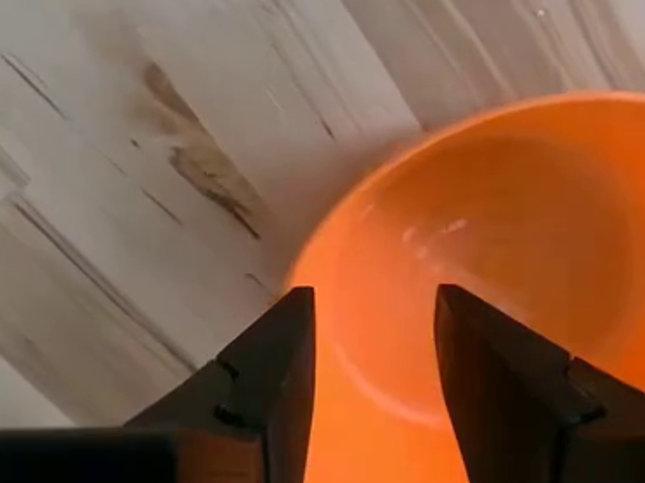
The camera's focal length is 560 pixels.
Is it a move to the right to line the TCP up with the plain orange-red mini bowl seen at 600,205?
yes

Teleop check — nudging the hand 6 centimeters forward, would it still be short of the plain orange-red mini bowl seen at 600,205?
no

